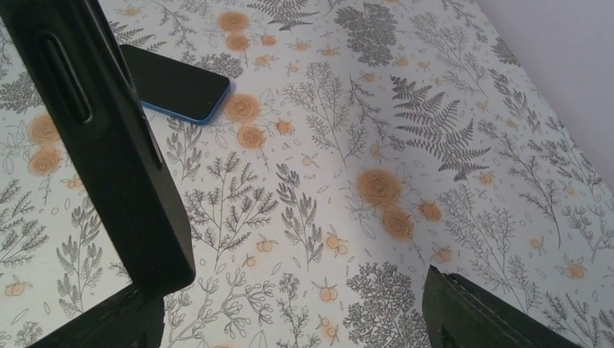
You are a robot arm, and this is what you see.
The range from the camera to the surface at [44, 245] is 29.3 cm.
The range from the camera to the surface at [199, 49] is 42.7 cm.
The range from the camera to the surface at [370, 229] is 34.1 cm.
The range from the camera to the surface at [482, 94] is 45.2 cm.
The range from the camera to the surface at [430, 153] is 39.4 cm.
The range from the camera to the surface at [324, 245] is 32.7 cm.
